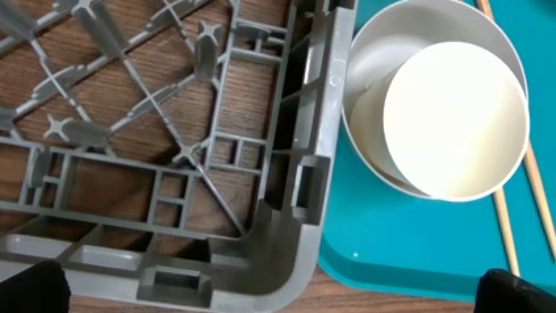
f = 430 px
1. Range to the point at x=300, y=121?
20.9 cm.
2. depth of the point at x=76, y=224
24.8 cm.
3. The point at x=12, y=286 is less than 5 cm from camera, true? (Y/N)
N.
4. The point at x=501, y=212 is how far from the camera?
30.2 cm.
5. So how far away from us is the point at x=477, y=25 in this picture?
25.4 cm.
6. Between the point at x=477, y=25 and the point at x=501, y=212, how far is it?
13.2 cm.
